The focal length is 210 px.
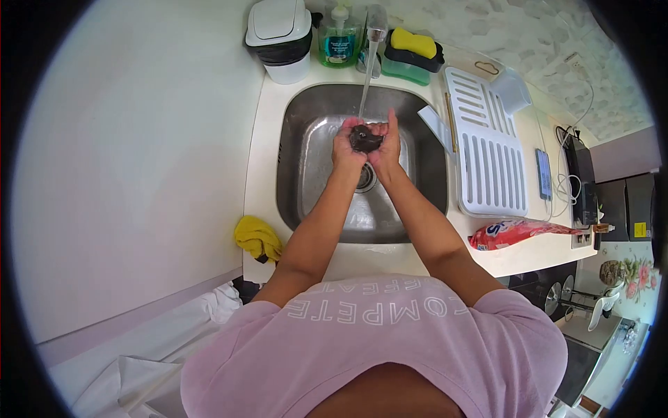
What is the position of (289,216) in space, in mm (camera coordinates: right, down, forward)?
(-144, -12, 597)

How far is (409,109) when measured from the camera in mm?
508

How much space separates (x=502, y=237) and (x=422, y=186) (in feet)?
1.01

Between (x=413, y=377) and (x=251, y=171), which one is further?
(x=251, y=171)

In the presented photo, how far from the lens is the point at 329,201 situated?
14.51 inches

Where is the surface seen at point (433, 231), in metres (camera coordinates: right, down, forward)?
(0.156, 0.017, 0.333)

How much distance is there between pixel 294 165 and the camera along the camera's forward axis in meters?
0.61

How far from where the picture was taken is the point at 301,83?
428 mm

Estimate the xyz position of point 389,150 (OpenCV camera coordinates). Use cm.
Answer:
(9.5, -13.7, 39.3)

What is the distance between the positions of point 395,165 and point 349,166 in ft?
0.30

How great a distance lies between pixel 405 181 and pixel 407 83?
29.9 centimetres

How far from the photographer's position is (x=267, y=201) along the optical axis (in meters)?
0.42

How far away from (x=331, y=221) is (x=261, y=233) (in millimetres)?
133

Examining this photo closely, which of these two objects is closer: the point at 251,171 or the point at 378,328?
the point at 378,328

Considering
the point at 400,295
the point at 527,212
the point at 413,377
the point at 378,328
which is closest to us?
the point at 413,377

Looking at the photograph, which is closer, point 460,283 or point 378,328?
point 378,328

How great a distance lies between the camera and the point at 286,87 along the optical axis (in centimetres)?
42.6

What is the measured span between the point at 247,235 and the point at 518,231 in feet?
1.61

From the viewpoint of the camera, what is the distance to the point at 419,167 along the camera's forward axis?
1.960ft

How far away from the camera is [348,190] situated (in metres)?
0.38

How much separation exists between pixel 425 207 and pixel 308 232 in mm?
206

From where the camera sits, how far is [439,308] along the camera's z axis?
0.19m

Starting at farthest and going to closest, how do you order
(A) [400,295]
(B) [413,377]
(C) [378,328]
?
1. (A) [400,295]
2. (C) [378,328]
3. (B) [413,377]
